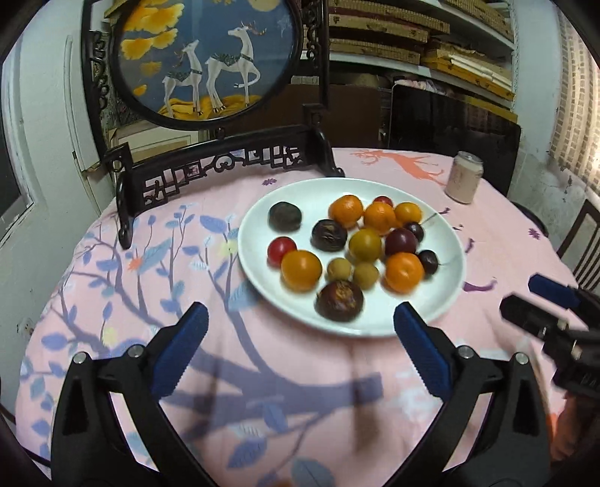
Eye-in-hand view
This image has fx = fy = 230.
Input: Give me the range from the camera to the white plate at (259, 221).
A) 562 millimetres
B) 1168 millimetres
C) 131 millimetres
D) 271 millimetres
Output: D
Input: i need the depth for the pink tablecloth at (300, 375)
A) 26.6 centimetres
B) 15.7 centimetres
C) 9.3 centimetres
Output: B
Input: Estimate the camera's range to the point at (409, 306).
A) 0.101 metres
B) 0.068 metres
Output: A
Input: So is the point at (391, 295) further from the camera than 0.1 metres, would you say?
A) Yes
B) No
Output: A
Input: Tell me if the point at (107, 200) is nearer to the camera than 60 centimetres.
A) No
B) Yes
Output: A
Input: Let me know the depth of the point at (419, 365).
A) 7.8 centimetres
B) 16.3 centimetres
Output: A
